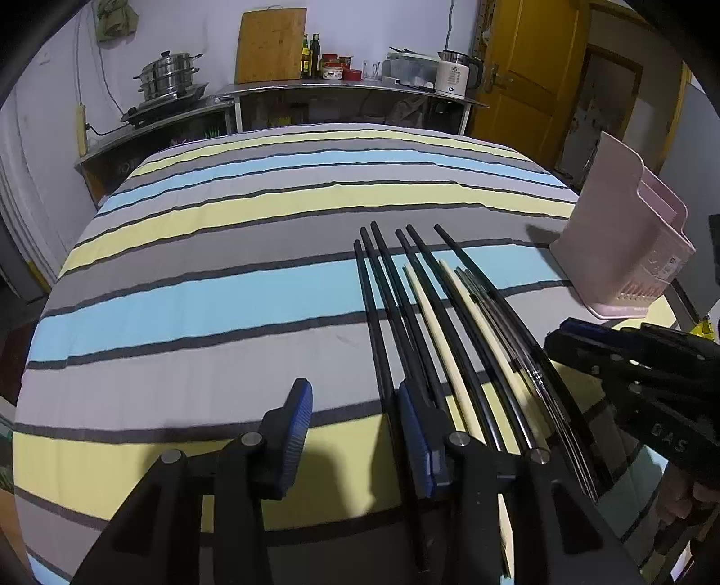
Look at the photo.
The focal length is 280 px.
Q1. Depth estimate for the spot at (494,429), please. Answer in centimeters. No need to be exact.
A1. 12

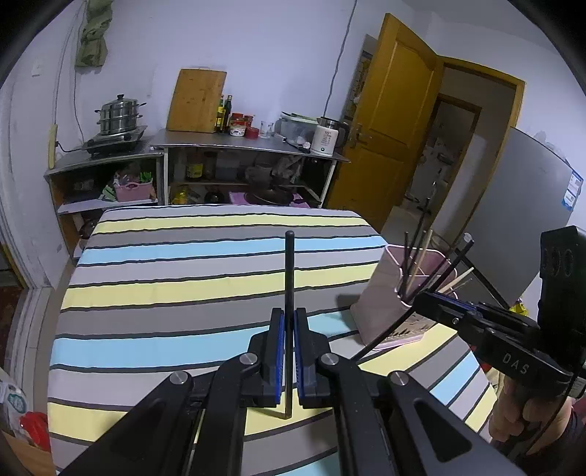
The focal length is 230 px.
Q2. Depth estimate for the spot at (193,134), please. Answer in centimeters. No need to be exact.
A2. 111

